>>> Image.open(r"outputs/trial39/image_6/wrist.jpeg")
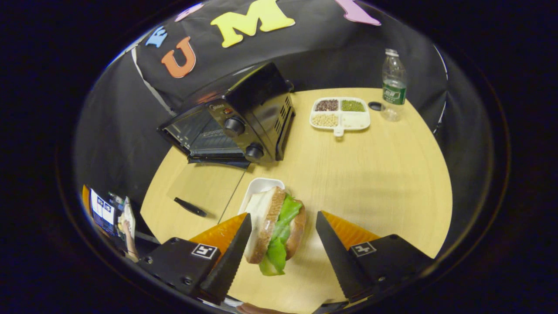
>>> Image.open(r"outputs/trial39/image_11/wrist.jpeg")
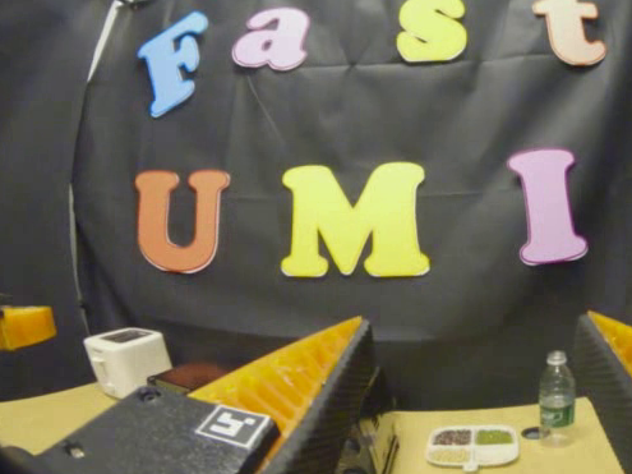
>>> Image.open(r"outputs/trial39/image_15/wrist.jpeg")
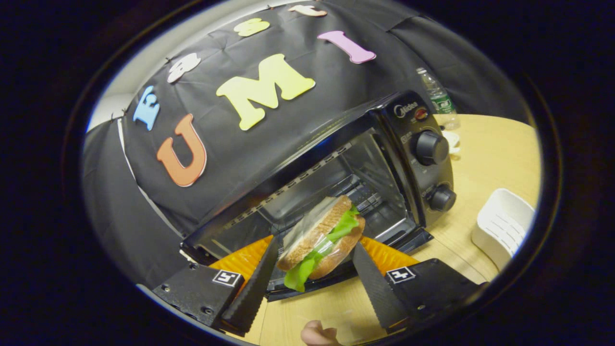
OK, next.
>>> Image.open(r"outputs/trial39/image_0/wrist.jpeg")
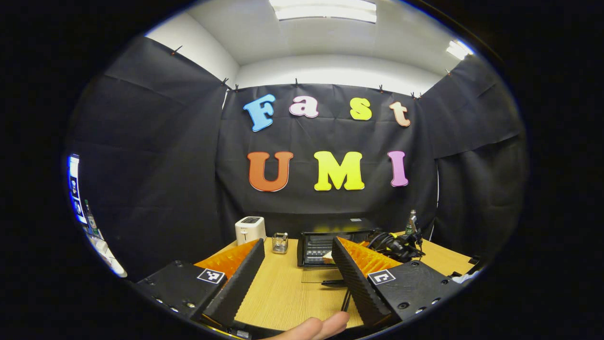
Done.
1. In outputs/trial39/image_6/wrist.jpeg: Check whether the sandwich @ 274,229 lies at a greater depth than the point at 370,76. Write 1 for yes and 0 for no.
0
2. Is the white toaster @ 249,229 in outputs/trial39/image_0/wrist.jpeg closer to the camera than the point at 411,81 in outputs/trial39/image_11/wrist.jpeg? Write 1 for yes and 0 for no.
1
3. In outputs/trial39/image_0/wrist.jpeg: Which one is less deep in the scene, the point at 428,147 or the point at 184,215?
the point at 184,215
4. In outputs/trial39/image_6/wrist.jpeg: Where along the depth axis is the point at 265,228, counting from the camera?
11.9 centimetres
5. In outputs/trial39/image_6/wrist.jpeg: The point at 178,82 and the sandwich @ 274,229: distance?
89.6 centimetres
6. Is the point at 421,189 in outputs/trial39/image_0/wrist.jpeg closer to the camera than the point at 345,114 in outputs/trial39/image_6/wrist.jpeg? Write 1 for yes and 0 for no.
0
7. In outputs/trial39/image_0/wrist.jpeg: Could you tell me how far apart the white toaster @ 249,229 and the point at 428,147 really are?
137.3 centimetres
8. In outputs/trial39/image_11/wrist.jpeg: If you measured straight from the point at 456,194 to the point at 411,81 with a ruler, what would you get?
32.7 centimetres
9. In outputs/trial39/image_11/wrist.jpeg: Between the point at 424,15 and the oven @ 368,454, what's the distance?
106.5 centimetres
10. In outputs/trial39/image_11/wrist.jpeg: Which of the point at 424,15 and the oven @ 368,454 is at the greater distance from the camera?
the point at 424,15
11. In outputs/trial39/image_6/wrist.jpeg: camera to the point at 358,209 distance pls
18.3 centimetres
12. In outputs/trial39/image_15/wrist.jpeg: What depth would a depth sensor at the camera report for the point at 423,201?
12.9 centimetres
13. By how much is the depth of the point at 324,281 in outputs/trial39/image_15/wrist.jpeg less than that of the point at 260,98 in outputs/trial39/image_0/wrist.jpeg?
88.4 centimetres
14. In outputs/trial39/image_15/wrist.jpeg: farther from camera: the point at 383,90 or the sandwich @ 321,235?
the point at 383,90
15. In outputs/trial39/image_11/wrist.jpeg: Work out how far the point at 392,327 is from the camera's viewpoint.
88.9 centimetres
